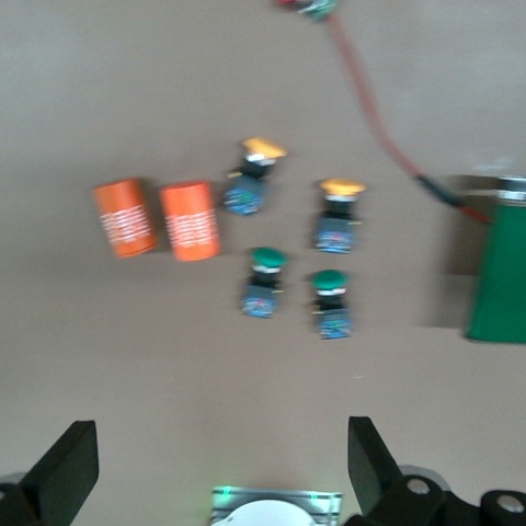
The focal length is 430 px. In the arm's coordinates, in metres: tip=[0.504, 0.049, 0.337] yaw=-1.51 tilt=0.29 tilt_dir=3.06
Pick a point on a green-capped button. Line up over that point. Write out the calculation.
Green-capped button: at (328, 279)
Going straight down, the gripper lands at: (254, 213)
Gap right in the image ~ 0.083 m
Gap up in the image ~ -0.077 m
Image right, in the arm's axes = (cos(yaw), sin(yaw)) = (cos(-1.51), sin(-1.51)) = (0.061, -0.998)
Image up, in the arm's axes = (-sin(yaw), cos(yaw)) = (0.998, 0.061)
Move = gap right * image right + gap up * image up = 0.083 * (0.061, -0.998) + (-0.077) * (0.998, 0.061) = (-0.072, -0.088) m
Goal = tip + move = (0.504, 0.049) + (-0.072, -0.088) = (0.432, -0.039) m
Distance to move = sqrt((-0.072)**2 + (-0.088)**2) = 0.114 m
Lined up before the move (within 0.02 m)? 0.114 >= 0.02, so no
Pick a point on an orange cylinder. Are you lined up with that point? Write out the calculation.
Orange cylinder: at (191, 225)
Going straight down, the gripper lands at: (254, 213)
Gap right in the image ~ -0.066 m
Gap up in the image ~ -0.005 m
Image right, in the arm's axes = (cos(yaw), sin(yaw)) = (cos(-1.51), sin(-1.51)) = (0.061, -0.998)
Image up, in the arm's axes = (-sin(yaw), cos(yaw)) = (0.998, 0.061)
Move = gap right * image right + gap up * image up = -0.066 * (0.061, -0.998) + (-0.005) * (0.998, 0.061) = (-0.009, 0.066) m
Goal = tip + move = (0.504, 0.049) + (-0.009, 0.066) = (0.495, 0.115) m
Distance to move = sqrt((-0.009)**2 + 0.066**2) = 0.067 m
Lined up (within 0.02 m)? 0.067 >= 0.02, so no
